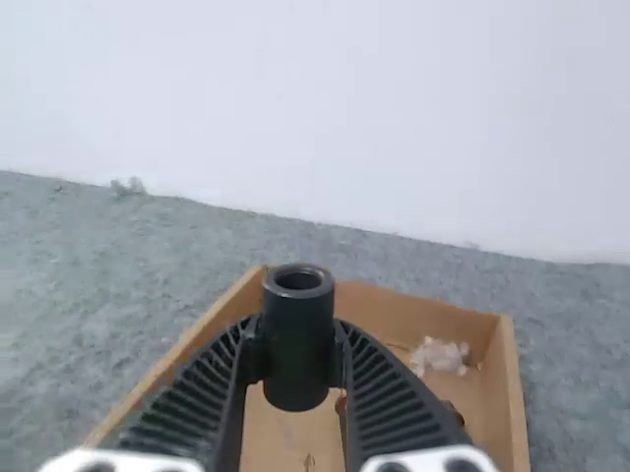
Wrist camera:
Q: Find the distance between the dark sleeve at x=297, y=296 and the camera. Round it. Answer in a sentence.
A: The camera's distance to the dark sleeve at x=297, y=296 comes out to 4 inches.
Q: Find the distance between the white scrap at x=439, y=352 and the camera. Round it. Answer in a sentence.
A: The camera's distance to the white scrap at x=439, y=352 comes out to 10 inches.
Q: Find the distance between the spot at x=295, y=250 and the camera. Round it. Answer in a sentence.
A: The camera's distance to the spot at x=295, y=250 comes out to 15 inches.
